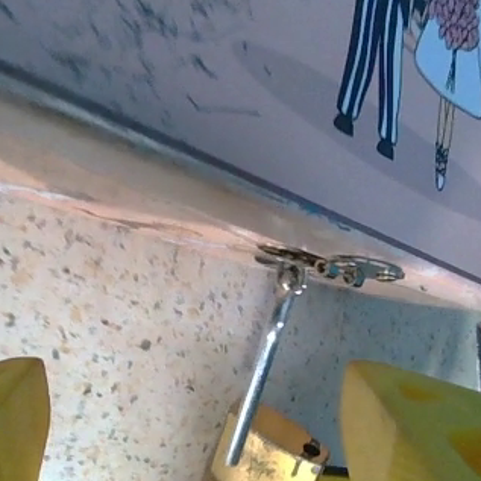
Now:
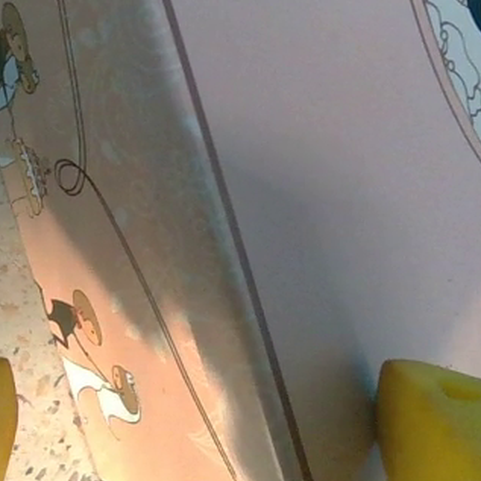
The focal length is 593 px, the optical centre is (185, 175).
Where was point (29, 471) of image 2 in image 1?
[31, 217]
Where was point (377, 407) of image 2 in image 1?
on the gripper
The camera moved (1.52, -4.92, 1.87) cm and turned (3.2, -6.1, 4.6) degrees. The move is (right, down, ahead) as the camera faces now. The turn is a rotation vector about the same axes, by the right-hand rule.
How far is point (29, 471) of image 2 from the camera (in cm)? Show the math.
In image 1: (31, 217)
Lens distortion: small
Corrected for the turn = (31, 217) rotated by (-3.2, 6.1, -4.6) degrees = (101, 259)
Parallax in y = 259 - 471 = -212 px
Pixels from centre = 259 - 175 = 84 px
Depth = (focal length · move down - pixels from centre · move ahead) / parallax = (593 · (-4.92) - 84 · 1.87) / (-212) = (-2917.56 - 157.08) / (-212) = -3074.64 / (-212) = 14.5 cm
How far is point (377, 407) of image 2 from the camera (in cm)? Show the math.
In image 1: it moves with the camera, so can't triangulate
Estimated depth ≈ 9.3 cm
